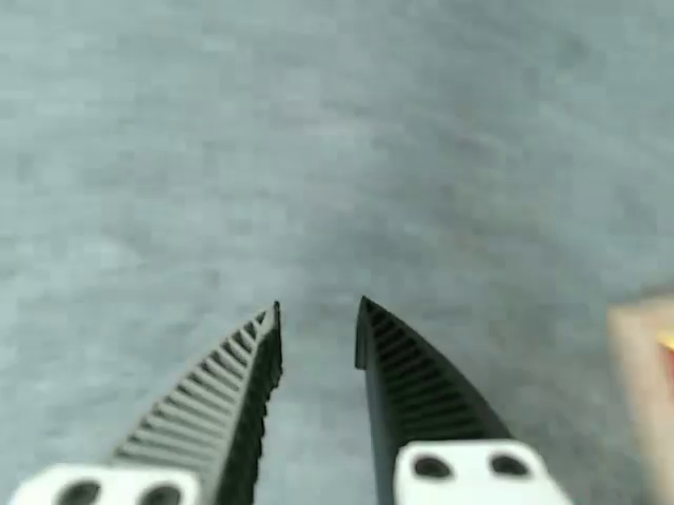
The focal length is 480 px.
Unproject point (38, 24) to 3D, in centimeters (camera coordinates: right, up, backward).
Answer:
(-8.9, 6.9, -14.8)

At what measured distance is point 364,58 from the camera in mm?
146

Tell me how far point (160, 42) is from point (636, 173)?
0.508 feet

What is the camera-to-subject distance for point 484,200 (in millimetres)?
149

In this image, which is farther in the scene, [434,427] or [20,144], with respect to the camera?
[20,144]

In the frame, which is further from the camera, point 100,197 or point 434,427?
point 100,197

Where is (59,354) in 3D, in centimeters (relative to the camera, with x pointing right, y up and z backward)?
(-7.8, -3.1, -14.1)

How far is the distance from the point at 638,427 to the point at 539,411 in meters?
0.029

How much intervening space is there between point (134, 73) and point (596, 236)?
15.2 centimetres

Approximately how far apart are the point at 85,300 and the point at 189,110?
0.210 ft

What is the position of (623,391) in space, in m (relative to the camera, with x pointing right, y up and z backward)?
(0.090, -0.044, -0.146)

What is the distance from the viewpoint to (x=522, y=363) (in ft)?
0.484

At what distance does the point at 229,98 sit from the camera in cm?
14.5

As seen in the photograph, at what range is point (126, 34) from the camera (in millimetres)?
147

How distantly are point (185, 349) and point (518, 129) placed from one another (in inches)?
4.77

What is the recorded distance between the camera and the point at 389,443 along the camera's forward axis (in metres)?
0.082

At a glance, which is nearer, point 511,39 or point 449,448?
point 449,448

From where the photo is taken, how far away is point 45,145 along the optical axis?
0.145 m

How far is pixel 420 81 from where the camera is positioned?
146mm

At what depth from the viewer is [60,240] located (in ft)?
0.468

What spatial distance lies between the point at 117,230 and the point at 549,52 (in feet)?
0.465
